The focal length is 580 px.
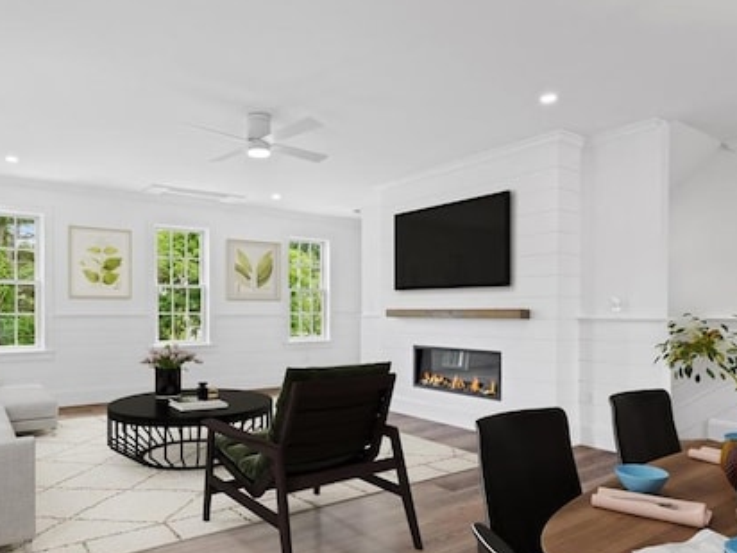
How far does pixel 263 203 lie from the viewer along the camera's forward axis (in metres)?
7.96

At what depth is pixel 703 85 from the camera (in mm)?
4047

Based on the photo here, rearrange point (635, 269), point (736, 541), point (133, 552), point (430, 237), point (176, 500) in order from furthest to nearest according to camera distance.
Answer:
1. point (430, 237)
2. point (635, 269)
3. point (176, 500)
4. point (133, 552)
5. point (736, 541)

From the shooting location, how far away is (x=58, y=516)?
3.09 meters

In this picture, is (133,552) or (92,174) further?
(92,174)

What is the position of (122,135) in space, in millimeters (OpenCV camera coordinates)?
(-2089, -1191, 4803)

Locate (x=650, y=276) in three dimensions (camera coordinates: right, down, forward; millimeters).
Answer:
(2228, 11, 4842)

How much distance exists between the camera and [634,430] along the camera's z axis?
2.14m

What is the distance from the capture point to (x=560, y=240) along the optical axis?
5.08m

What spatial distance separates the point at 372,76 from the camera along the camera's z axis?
147 inches

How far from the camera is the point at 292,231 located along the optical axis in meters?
8.63

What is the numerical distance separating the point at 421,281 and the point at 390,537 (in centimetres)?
351

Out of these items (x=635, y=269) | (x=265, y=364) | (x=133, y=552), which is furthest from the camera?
(x=265, y=364)

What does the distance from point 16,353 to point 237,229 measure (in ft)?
10.4

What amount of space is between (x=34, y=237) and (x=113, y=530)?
4.70 m

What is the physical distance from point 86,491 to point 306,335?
211 inches

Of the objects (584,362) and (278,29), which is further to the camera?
(584,362)

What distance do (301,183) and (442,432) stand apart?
319cm

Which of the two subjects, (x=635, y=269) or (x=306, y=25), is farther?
(x=635, y=269)

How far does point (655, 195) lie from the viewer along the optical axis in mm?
4829

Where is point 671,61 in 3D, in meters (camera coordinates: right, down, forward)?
(1.78, -1.26, 3.66)

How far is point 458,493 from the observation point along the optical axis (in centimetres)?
375

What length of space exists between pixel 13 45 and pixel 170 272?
4.49m
